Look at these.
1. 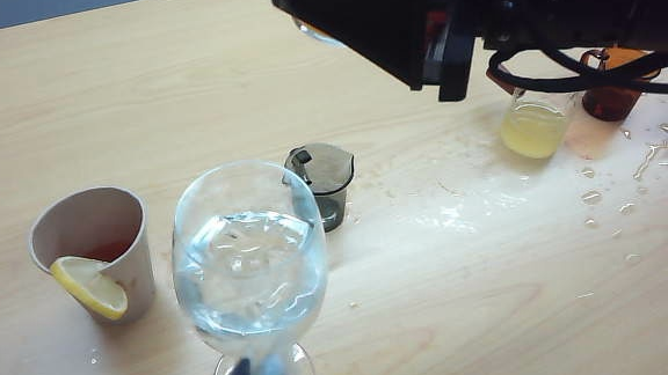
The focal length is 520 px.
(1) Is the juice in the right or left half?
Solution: Right.
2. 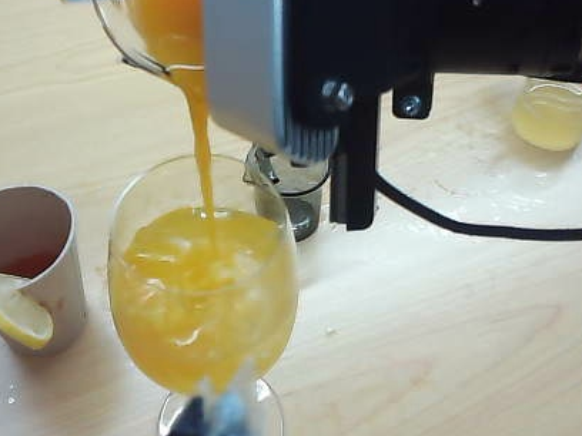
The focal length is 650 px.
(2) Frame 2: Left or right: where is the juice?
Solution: Left.
